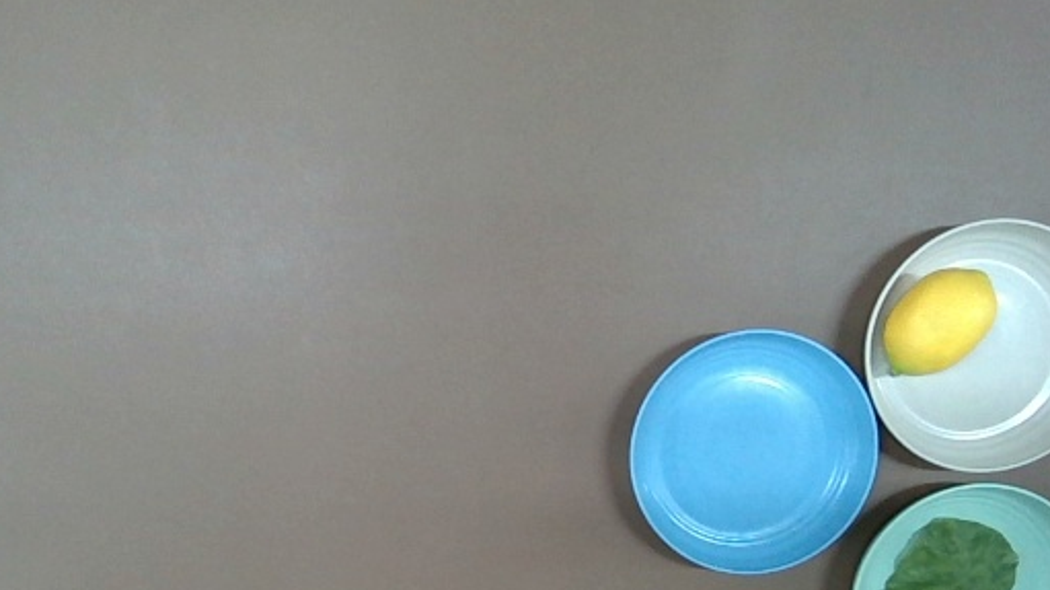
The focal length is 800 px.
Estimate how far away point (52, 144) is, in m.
0.630
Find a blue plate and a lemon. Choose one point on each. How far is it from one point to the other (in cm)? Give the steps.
Blue plate: pixel (755, 432), depth ~ 64.8 cm
Lemon: pixel (938, 323), depth ~ 57.6 cm
Offset across the image ~ 13.3 cm
Depth offset = 64.8 - 57.6 = 7.2 cm
Straight-line distance = sqrt(offset across the image**2 + depth offset**2) = sqrt(13.3**2 + 7.2**2) = 15.1 cm
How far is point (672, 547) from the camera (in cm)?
64.4
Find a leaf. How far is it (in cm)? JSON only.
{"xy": [956, 570], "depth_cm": 65.1}
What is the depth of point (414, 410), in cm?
65.6
